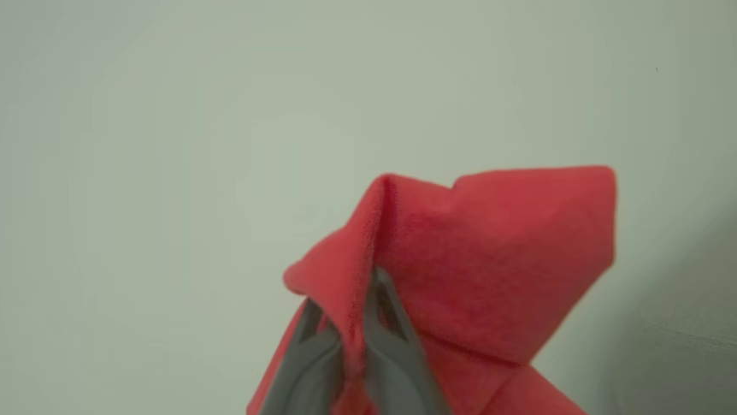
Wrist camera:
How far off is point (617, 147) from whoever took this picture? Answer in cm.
In camera coordinates, point (617, 147) has a depth of 66.4 centimeters.
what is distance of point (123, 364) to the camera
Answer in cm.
The range from the camera to point (123, 364) is 41.1 centimeters.
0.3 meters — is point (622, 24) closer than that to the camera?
No
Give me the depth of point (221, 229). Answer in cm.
The camera sees point (221, 229) at a depth of 44.5 centimeters.
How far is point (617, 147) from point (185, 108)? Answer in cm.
Taking depth into account, point (617, 147) and point (185, 108) are 62.6 centimeters apart.
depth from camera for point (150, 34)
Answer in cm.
Point (150, 34) is at a depth of 40.1 centimeters.
